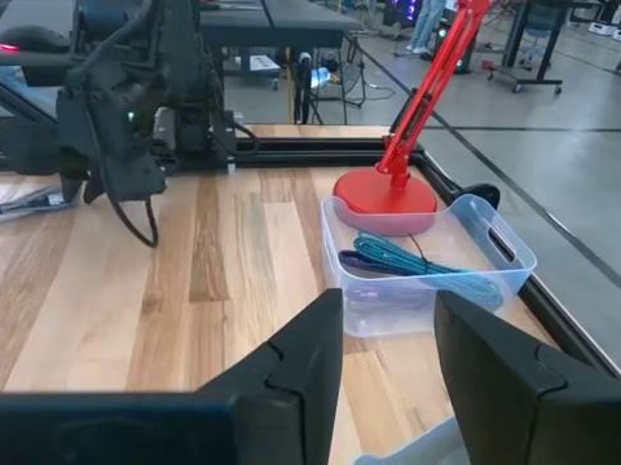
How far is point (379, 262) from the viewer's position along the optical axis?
449 millimetres

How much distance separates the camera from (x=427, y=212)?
21.22 inches

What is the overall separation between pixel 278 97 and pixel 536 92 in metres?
2.846

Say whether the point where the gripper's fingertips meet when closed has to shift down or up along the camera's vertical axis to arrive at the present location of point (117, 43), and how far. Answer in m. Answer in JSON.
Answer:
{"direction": "up", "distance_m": 0.191}

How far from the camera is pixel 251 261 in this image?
18.70 inches

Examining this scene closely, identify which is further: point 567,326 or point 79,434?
point 567,326

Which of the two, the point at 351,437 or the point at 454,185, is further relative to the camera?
the point at 454,185

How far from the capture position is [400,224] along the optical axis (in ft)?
1.608

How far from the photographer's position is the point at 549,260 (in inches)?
77.65

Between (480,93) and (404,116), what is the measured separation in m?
4.125

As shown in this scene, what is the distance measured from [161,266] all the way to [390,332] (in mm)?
250

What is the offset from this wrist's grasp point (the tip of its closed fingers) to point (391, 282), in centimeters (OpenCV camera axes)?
(4.7, 2.3, 23.8)

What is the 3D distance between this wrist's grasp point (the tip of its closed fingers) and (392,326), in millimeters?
298

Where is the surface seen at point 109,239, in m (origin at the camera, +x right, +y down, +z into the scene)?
(-0.224, 0.008, 0.493)

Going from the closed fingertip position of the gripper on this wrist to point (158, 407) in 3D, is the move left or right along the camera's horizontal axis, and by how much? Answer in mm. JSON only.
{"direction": "left", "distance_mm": 34}

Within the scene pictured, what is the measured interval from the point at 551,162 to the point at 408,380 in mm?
3131

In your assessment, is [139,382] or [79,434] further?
[139,382]

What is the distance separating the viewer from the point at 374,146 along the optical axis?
714mm

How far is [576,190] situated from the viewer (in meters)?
2.586

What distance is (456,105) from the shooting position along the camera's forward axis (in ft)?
12.305

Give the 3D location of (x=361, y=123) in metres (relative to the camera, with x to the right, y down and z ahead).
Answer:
(0.412, -0.866, 3.308)

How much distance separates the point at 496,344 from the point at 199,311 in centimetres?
36.9

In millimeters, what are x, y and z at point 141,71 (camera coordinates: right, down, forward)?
(-158, -152, 412)

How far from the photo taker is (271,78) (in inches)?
146.95

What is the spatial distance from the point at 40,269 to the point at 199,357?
0.675 ft

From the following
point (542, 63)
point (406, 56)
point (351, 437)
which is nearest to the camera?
point (351, 437)

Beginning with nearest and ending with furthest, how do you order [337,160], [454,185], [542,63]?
[454,185] < [337,160] < [542,63]
